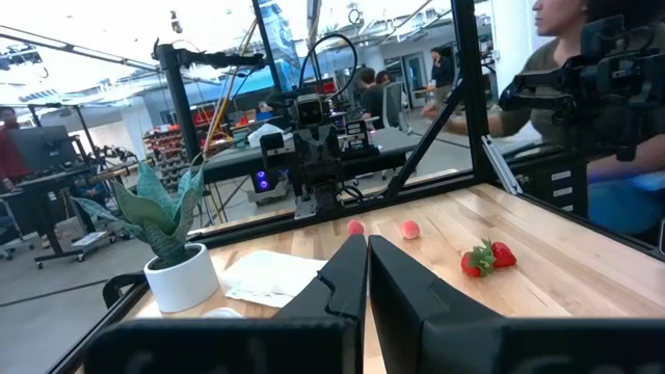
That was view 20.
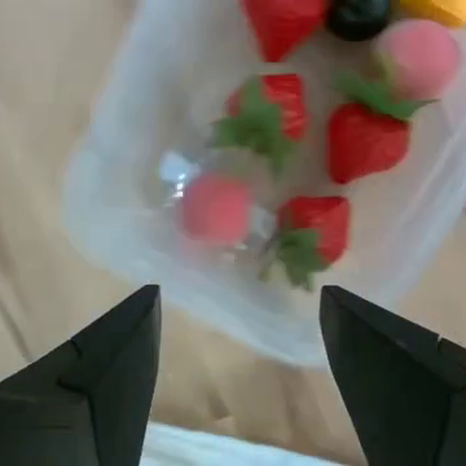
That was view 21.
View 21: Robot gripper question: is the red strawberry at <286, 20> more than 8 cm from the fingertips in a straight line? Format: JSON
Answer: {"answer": true}
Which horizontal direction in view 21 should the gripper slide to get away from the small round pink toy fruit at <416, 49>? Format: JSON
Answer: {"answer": "left"}
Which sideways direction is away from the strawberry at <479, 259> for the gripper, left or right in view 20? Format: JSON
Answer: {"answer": "left"}
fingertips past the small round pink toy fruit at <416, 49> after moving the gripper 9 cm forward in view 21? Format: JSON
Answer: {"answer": true}
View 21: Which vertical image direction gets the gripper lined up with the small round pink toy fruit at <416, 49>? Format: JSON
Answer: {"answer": "up"}
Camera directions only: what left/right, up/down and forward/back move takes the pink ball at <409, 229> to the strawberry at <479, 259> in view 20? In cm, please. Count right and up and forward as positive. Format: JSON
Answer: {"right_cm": 5.6, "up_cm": -2.3, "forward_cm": -9.4}
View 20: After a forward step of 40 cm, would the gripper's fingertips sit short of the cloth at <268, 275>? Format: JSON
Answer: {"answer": false}
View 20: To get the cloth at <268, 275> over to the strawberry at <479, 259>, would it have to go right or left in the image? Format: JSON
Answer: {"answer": "right"}
